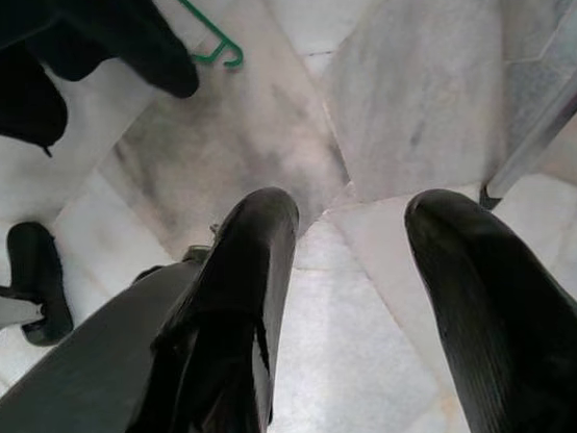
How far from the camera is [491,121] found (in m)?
0.628

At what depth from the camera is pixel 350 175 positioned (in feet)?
2.102

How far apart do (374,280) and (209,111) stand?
362mm

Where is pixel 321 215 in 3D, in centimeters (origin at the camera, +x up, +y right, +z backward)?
(0.2, 5.0, -64.8)

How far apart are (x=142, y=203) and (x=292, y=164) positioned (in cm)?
24.0

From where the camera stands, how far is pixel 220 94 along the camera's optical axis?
0.634 metres

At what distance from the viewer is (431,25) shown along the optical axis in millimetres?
617

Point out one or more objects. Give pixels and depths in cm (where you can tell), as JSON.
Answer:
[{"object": "green hanger", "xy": [224, 41]}, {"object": "marble floor", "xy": [271, 120], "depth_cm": 63.6}]

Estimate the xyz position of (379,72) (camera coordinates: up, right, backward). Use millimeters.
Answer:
(217, 137, -625)

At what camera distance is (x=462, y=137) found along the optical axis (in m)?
0.631

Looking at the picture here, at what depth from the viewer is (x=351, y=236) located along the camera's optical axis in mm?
649

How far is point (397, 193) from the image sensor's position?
642 mm

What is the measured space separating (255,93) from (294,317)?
352mm

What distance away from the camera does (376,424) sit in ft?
2.232

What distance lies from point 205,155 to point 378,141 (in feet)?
0.868
